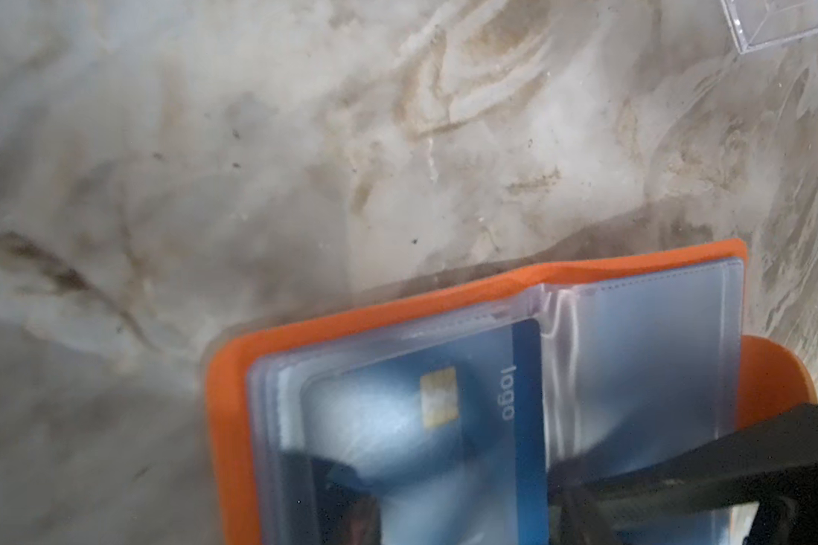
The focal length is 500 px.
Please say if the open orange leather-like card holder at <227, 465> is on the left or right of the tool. Left.
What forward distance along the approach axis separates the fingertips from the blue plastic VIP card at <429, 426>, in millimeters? 14 millimeters.
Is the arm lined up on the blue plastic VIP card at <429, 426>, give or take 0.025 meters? Yep.
